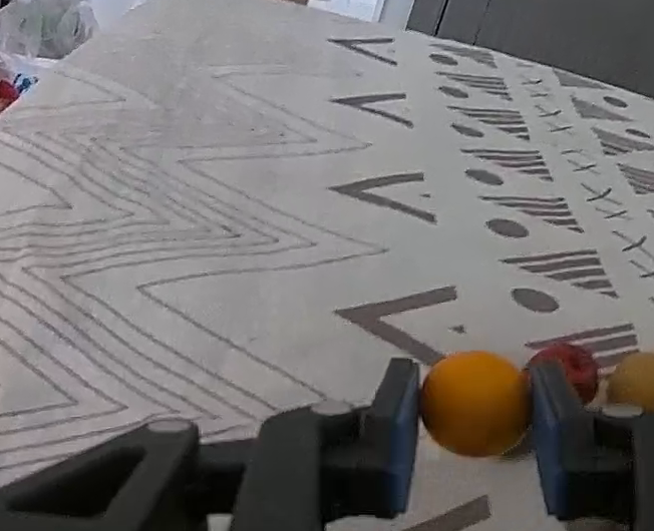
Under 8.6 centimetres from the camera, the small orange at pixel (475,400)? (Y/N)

N.

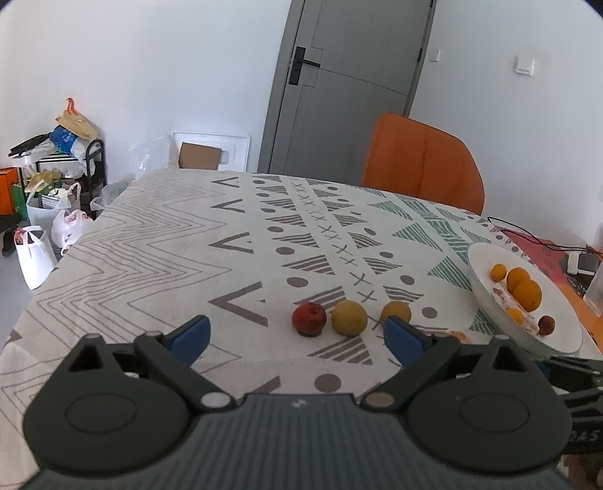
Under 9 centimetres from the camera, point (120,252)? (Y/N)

N.

